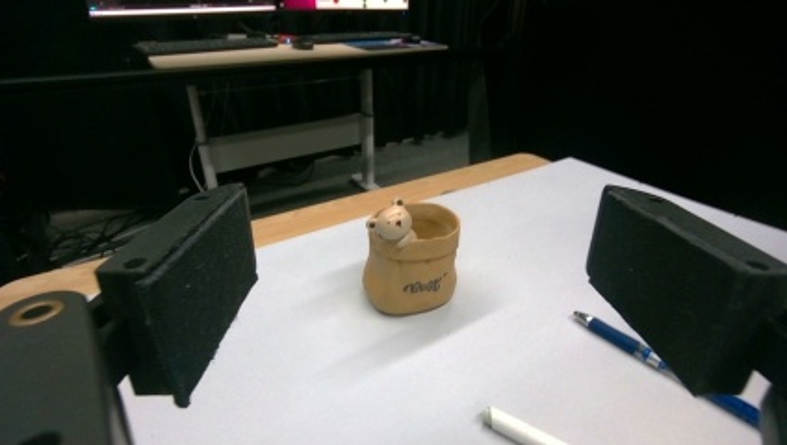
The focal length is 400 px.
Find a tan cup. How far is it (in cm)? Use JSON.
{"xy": [409, 273], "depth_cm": 33.0}
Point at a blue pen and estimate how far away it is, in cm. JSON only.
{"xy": [745, 408], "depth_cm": 26.7}
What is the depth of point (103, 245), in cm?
163.3
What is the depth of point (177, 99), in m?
1.582
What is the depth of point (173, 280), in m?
0.067
